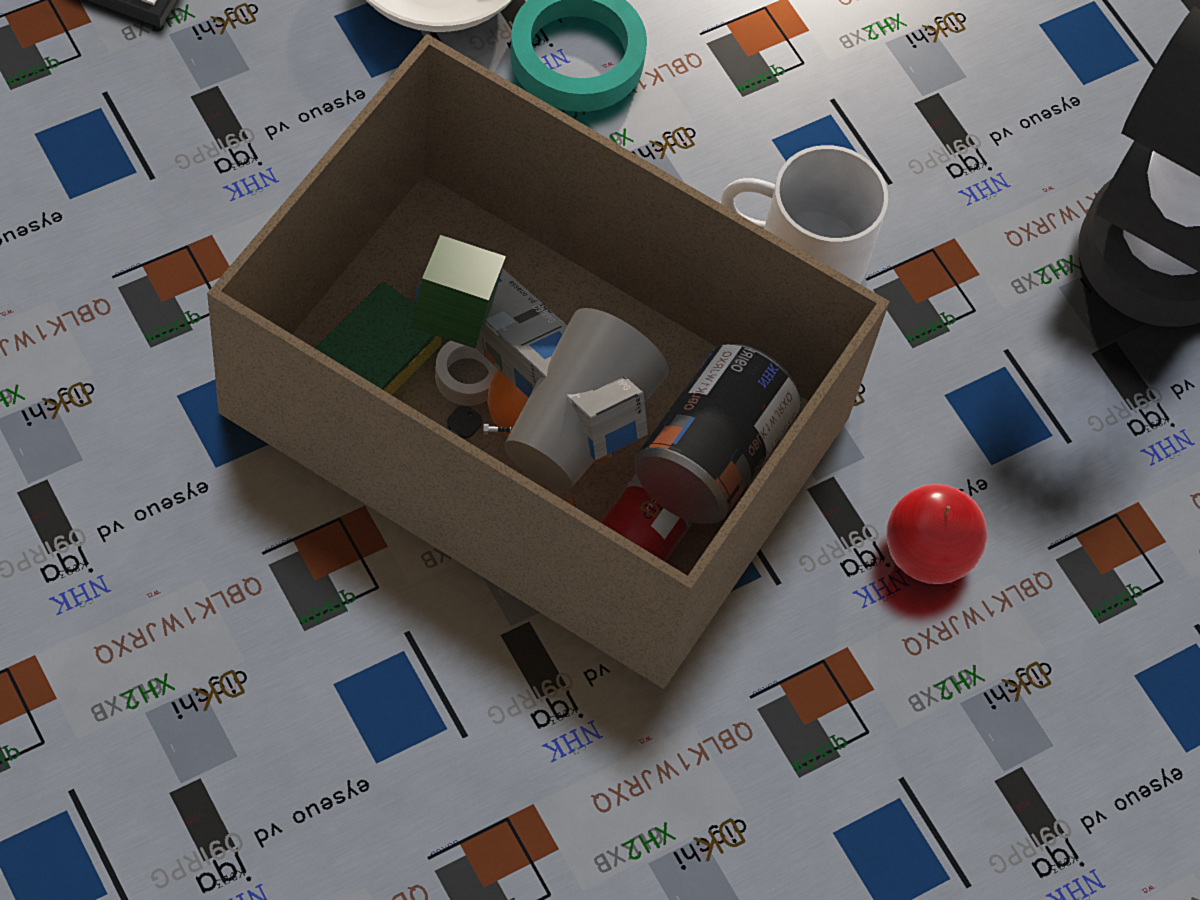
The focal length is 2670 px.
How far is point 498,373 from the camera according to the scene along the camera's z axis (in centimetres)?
189.6

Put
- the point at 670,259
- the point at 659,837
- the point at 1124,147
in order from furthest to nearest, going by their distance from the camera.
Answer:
the point at 1124,147, the point at 670,259, the point at 659,837

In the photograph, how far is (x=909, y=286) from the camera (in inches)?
79.68

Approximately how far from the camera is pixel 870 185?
1.98 m

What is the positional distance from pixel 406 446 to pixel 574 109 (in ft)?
1.32

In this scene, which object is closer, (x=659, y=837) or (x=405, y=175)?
(x=659, y=837)

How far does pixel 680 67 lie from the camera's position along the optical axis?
2100 mm

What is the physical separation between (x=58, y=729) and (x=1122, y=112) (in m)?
0.95

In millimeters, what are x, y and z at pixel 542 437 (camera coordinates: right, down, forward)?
(-38, -8, 1784)

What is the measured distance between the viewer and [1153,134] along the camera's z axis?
177.7 cm

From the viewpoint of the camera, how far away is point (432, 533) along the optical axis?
6.153 feet

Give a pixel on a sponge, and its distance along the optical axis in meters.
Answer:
(380, 340), 1.929 meters

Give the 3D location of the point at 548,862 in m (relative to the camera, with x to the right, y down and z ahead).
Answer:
(-0.035, 0.277, 1.792)

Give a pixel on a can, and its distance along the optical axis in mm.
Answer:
(717, 433), 1805 mm

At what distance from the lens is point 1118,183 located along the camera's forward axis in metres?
1.94

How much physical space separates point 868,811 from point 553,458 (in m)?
0.33

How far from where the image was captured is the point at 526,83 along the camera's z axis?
6.792ft

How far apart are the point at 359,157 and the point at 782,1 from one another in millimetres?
434

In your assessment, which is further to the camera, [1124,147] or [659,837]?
[1124,147]
